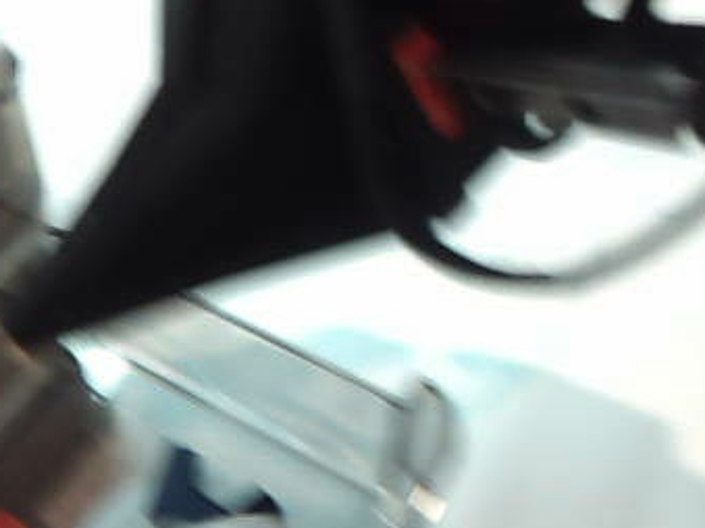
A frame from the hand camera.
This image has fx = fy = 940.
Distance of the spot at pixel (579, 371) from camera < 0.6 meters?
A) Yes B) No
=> A) Yes
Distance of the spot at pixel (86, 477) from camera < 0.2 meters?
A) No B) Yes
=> A) No
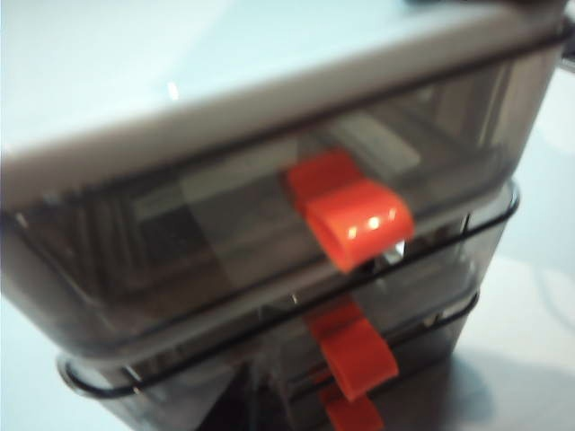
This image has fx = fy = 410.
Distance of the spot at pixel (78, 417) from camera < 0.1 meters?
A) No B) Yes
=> A) No
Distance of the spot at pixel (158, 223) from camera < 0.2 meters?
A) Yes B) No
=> A) Yes
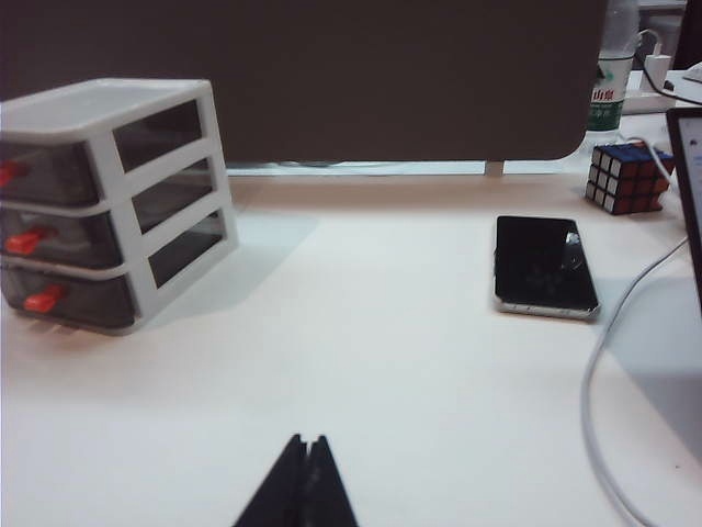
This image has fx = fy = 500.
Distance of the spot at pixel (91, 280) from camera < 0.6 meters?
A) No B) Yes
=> B) Yes
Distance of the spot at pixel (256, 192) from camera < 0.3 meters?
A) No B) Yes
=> A) No
